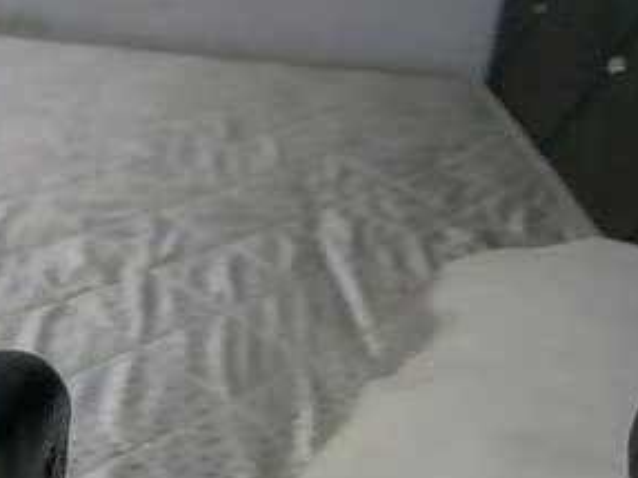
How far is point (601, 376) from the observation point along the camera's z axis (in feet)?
1.571

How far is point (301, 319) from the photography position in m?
0.789

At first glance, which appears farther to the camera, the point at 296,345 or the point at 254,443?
the point at 296,345

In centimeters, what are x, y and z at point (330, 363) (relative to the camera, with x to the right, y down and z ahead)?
(0.8, 10.3, 73.3)

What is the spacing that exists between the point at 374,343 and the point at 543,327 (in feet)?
0.836

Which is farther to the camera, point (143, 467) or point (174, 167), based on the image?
point (174, 167)

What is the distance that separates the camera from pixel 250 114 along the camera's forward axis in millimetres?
1188

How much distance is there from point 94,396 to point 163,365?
6.6cm

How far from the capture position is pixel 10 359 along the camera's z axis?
94 mm

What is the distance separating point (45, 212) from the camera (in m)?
0.890

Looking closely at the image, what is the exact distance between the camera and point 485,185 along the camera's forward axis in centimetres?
108.7

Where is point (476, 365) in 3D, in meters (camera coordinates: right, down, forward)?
(0.087, 0.071, 0.502)

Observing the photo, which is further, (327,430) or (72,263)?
(72,263)

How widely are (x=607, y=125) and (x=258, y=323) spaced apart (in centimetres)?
48.5

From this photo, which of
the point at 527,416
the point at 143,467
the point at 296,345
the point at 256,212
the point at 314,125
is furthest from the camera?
the point at 314,125

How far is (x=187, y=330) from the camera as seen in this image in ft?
2.449

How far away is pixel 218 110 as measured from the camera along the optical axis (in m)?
1.191

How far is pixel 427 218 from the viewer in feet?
3.258

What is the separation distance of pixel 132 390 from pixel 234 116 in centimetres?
57.4

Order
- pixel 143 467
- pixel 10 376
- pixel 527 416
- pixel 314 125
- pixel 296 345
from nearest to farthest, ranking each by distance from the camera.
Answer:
pixel 10 376 → pixel 527 416 → pixel 143 467 → pixel 296 345 → pixel 314 125

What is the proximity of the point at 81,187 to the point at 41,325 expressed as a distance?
258mm

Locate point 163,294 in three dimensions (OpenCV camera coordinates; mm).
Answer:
(-137, 50, 790)

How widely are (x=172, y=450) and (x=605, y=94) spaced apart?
668 millimetres
